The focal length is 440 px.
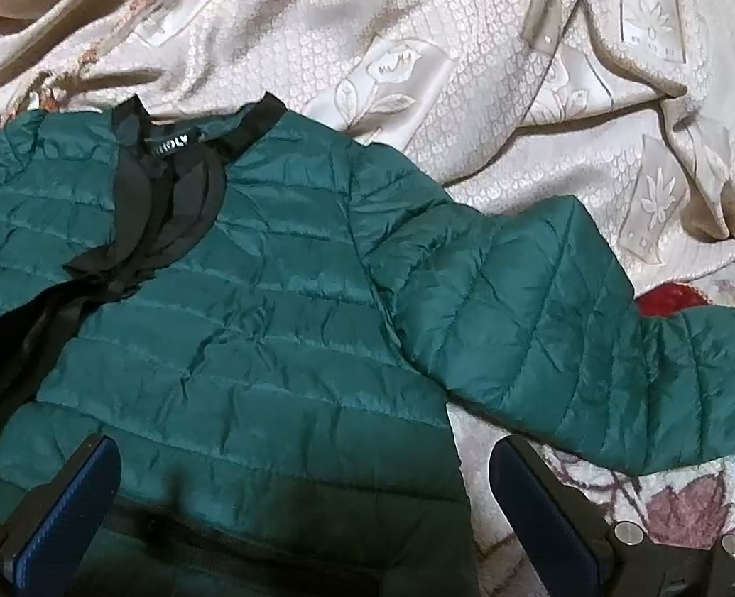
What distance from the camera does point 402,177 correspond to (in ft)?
1.20

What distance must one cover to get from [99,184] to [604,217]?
0.48 meters

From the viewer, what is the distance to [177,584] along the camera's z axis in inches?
4.54

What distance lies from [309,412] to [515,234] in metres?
0.18

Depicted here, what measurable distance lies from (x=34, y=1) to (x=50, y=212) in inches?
14.40

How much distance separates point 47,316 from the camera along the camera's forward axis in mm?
190

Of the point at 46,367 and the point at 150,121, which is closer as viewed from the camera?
the point at 46,367

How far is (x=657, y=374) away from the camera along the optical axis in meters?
0.29

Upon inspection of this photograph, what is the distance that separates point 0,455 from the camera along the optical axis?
0.395 ft

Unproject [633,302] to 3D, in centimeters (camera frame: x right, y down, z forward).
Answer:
(22.1, 0.1, 31.4)

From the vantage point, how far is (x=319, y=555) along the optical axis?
141 mm

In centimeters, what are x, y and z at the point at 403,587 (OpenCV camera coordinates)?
(1.7, 10.7, 13.8)

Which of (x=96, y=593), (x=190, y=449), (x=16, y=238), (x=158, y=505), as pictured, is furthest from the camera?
(x=16, y=238)

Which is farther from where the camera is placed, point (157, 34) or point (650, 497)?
point (157, 34)

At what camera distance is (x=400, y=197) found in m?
0.35

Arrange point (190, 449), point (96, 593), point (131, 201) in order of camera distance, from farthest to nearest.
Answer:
point (131, 201) → point (190, 449) → point (96, 593)

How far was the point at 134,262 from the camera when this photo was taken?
0.27m

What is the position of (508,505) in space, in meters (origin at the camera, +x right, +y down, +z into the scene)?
(0.039, 0.054, 0.103)

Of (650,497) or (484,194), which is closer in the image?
(650,497)

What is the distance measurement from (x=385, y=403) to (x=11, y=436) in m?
0.18

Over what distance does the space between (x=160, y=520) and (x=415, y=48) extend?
450mm

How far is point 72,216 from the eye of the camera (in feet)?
0.93

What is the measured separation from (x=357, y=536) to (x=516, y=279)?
6.84 inches
